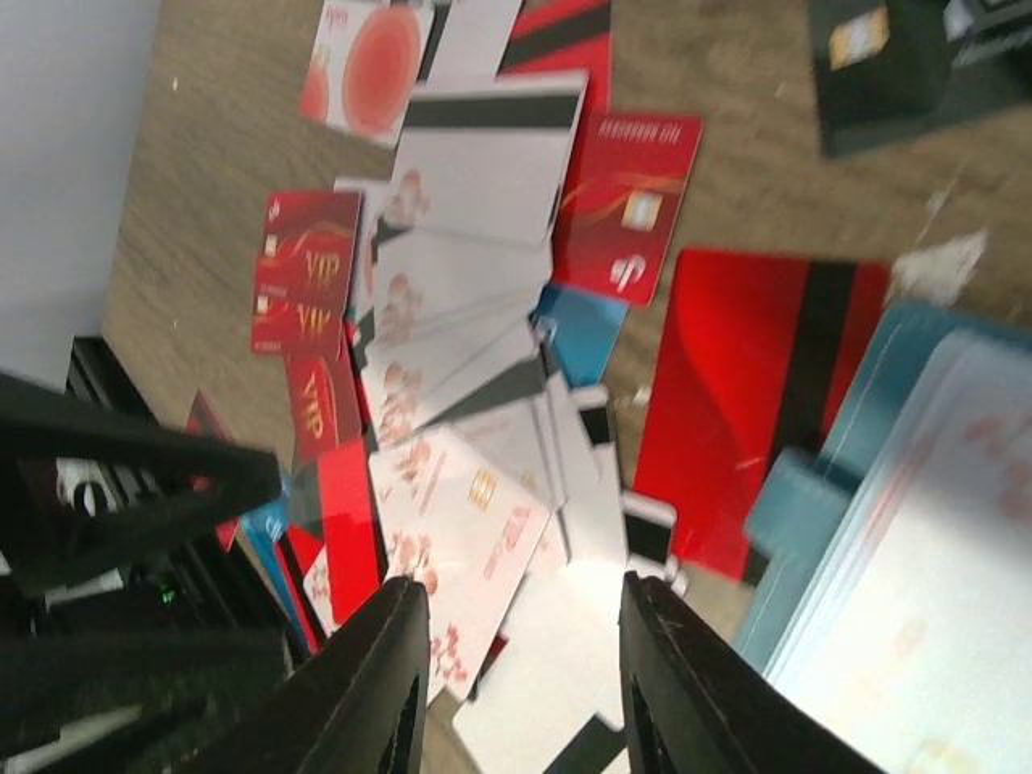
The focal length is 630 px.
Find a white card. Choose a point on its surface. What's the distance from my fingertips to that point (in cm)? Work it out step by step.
Where the fingertips would meet: at (523, 614), depth ≈ 9.5 cm
White card: at (481, 160), depth ≈ 21.8 cm
Forward = object depth − fingertip depth = 21.8 − 9.5 = 12.3 cm
Right of the fingertips ≈ -1.3 cm
Down from the fingertips ≈ -11.3 cm
Distance = √(forward² + right² + down²) = √(12.3² + (-1.3)² + (-11.3)²) = 16.8 cm
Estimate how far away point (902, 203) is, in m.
0.140
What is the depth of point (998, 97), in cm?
12.9
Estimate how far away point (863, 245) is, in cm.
14.5
